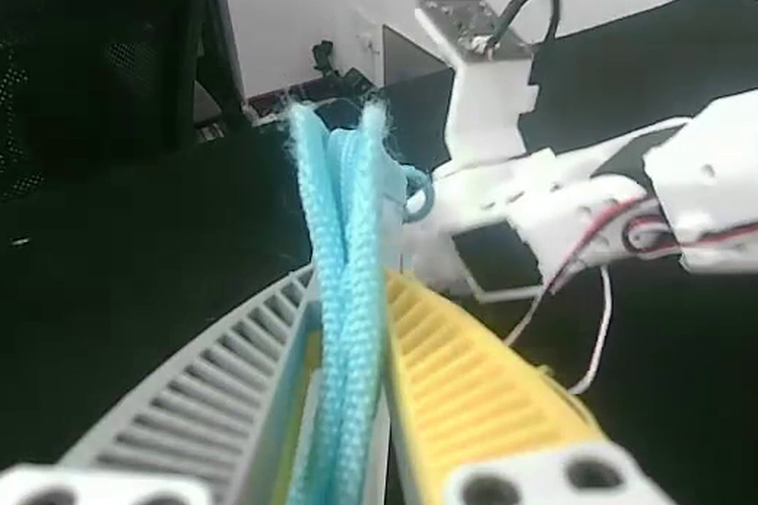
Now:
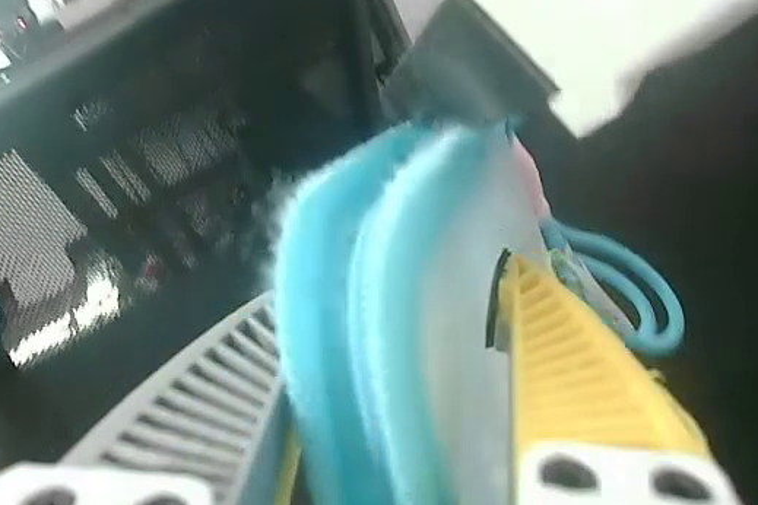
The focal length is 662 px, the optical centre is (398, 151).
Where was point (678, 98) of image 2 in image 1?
hidden
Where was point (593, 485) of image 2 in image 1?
on the gripper
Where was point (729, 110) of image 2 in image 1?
hidden
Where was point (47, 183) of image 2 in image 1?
out of view
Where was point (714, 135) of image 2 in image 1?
hidden
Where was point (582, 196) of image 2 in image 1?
hidden
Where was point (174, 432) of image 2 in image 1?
on the gripper
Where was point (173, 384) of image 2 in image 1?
on the gripper
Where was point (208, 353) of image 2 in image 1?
on the gripper
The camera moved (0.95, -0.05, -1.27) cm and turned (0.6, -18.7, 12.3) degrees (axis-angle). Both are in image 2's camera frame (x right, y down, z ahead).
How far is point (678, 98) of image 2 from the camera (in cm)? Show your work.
Same point in image 1: hidden, so can't triangulate
Estimated depth: about 48.9 cm
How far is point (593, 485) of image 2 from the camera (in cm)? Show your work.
Same point in image 1: it moves with the camera, so can't triangulate
Estimated depth: about 7.2 cm
